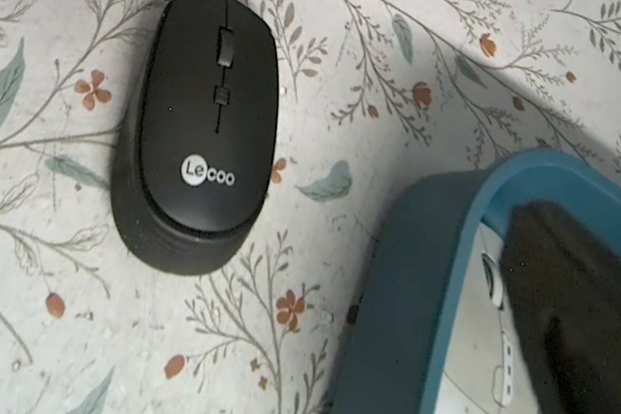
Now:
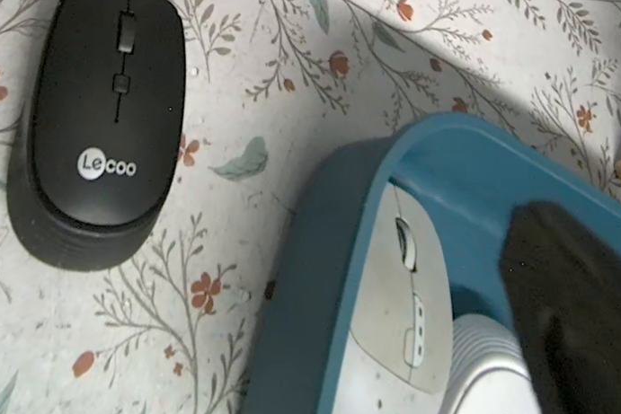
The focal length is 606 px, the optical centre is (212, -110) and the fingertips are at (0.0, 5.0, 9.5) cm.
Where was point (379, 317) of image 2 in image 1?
[468, 351]
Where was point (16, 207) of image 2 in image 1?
[120, 207]
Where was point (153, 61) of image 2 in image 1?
[251, 76]
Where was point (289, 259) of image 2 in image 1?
[372, 285]
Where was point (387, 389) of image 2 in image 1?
out of view
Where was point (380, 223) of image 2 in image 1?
[472, 258]
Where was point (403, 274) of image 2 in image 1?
[491, 311]
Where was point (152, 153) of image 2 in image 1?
[250, 165]
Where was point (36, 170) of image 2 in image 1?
[143, 171]
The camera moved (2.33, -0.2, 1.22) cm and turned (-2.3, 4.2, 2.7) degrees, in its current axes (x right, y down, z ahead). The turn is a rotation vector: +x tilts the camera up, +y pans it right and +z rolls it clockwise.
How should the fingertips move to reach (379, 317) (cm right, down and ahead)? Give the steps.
Match in image 1: (468, 351)
Lens distortion: small
Without the rotation = (468, 351) rotated by (2.3, -4.2, -2.7) degrees = (430, 291)
Shift in x = 430 - 379 = 51 px
Pixels from centre = 430 - 212 = 218 px
Depth = (focal length * move right - pixels from centre * move ahead) / shift = (606 * 2.33 - 218 * 1.22) / 51 = (1411.98 - 265.96) / 51 = 1146.02 / 51 = 22.5 cm
Right of the camera: about 6.2 cm
Down from the camera: about 14.9 cm
From the fingertips = (right, down, depth) - fingertips = (6.2, 14.9, 22.5) - (0.0, 5.0, 9.5) = (6.2, 9.9, 13.0) cm
Between the fingers? no
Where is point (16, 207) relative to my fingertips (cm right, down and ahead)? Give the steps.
Match in image 1: (120, 207)
Lens distortion: small
Without the rotation = (120, 207) rotated by (2.3, -4.2, -2.7) degrees = (91, 185)
Shift in x = 91 - 16 = 75 px
Pixels from centre = 91 - 212 = -121 px
Depth = (focal length * move right - pixels from centre * move ahead) / shift = (606 * 2.33 - (-121) * 1.22) / 75 = (1411.98 - (-147.62)) / 75 = 1559.6 / 75 = 20.8 cm
Right of the camera: about -6.7 cm
Down from the camera: about 10.2 cm
From the fingertips = (right, down, depth) - fingertips = (-6.7, 10.2, 20.8) - (0.0, 5.0, 9.5) = (-6.7, 5.2, 11.3) cm
Between the fingers? no
